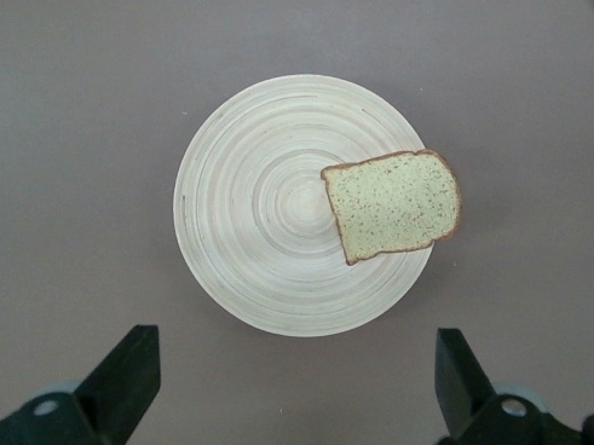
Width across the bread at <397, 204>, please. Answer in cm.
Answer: 13.7 centimetres.
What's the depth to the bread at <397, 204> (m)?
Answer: 0.513 metres.
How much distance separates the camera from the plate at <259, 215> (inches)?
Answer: 21.7 inches.
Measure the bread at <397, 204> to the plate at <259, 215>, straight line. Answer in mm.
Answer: 162 millimetres.
